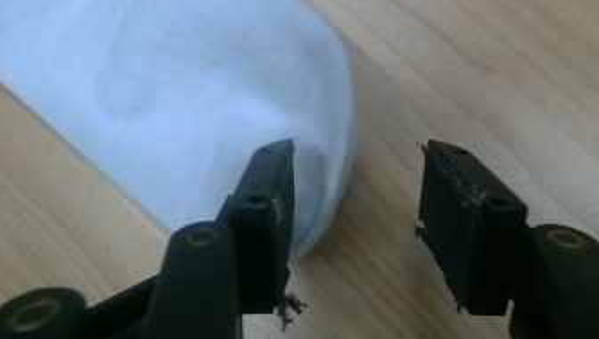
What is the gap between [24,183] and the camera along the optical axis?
140 millimetres

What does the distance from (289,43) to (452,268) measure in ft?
0.253

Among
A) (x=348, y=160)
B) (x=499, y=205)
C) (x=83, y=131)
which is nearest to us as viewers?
(x=499, y=205)

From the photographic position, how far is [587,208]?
0.400 feet

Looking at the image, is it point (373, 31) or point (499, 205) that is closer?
point (499, 205)

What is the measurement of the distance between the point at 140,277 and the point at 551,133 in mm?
144

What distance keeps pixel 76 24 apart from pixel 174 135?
5.8cm

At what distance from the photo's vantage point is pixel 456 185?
7.8 cm

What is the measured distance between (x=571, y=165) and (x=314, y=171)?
87 millimetres

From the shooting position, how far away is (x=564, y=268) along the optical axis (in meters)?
0.059

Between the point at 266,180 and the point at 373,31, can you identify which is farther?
the point at 373,31

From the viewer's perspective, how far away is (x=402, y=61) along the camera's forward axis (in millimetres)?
132

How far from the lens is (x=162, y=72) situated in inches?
5.37

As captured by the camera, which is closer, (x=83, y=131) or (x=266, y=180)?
(x=266, y=180)

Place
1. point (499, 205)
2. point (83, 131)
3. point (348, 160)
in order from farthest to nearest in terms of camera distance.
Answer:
1. point (83, 131)
2. point (348, 160)
3. point (499, 205)

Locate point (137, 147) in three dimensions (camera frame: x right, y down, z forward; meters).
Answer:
(-0.055, -0.007, 0.135)

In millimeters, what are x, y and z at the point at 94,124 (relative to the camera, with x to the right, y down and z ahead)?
(-71, -16, 138)

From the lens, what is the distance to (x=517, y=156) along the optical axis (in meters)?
0.126

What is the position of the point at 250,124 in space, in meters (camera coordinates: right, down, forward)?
(-0.014, -0.013, 0.116)

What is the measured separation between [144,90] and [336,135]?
72 millimetres

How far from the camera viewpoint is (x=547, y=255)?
0.062m

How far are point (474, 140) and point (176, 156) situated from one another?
0.100m

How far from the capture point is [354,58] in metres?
0.134
